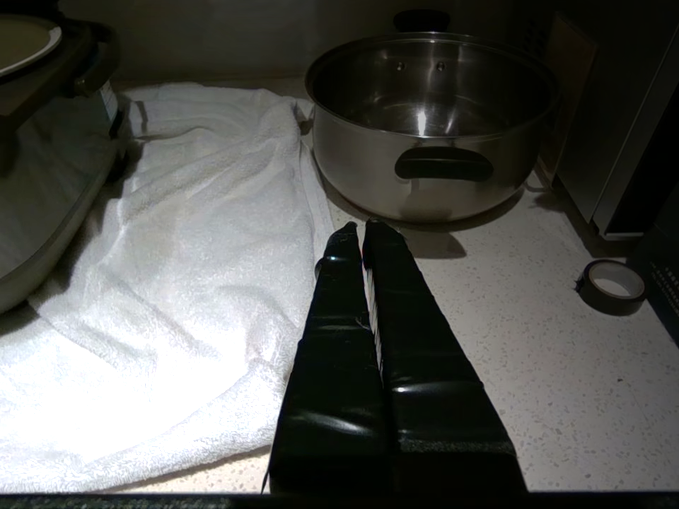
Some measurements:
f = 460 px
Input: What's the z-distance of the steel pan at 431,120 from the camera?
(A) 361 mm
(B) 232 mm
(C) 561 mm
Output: C
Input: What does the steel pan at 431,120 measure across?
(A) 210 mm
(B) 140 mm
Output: A
